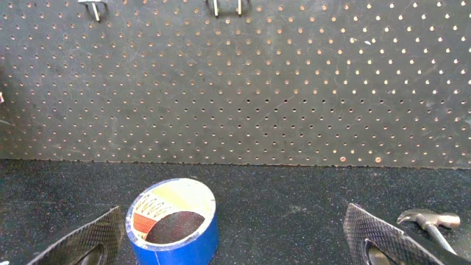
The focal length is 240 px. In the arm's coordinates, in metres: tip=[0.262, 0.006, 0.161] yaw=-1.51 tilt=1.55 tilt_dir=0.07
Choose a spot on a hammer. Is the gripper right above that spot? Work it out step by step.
Hammer: pixel (431, 220)
Where the gripper would land: below the picture
Error right in the picture ≈ 0.208 m
Error up in the picture ≈ 0.114 m
Picture right, in the arm's axes = (cos(yaw), sin(yaw)) = (cos(-1.51), sin(-1.51)) = (0.061, -0.998)
Picture up, in the arm's axes = (-sin(yaw), cos(yaw)) = (0.998, 0.061)
Move = error right · picture right + error up · picture up = 0.208 · (0.061, -0.998) + 0.114 · (0.998, 0.061) = (0.126, -0.201) m
New position = tip + move = (0.262, 0.006) + (0.126, -0.201) = (0.388, -0.195) m
Length of the move = √(0.126² + (-0.201)²) = 0.237 m
Lined up (within 0.02 m)? 0.237 ≥ 0.02, so no
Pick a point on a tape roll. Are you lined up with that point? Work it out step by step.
Tape roll: pixel (173, 220)
Where the gripper would land: below the picture
Error right in the picture ≈ -0.080 m
Error up in the picture ≈ 0.128 m
Picture right, in the arm's axes = (cos(yaw), sin(yaw)) = (cos(-1.51), sin(-1.51)) = (0.061, -0.998)
Picture up, in the arm's axes = (-sin(yaw), cos(yaw)) = (0.998, 0.061)
Move = error right · picture right + error up · picture up = -0.080 · (0.061, -0.998) + 0.128 · (0.998, 0.061) = (0.123, 0.088) m
New position = tip + move = (0.262, 0.006) + (0.123, 0.088) = (0.385, 0.094) m
Length of the move = √(0.123² + 0.088²) = 0.151 m
Lined up (within 0.02 m)? 0.151 ≥ 0.02, so no
